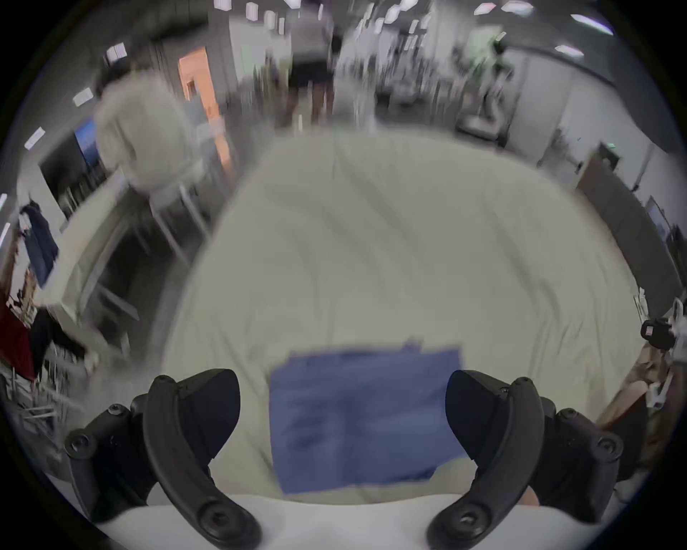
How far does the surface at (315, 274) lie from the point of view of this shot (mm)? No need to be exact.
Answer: 327mm.
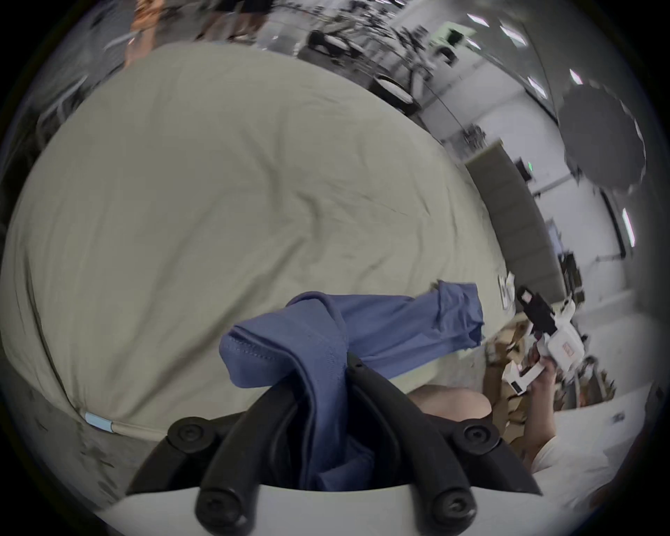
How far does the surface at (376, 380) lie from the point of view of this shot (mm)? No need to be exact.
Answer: 76mm.
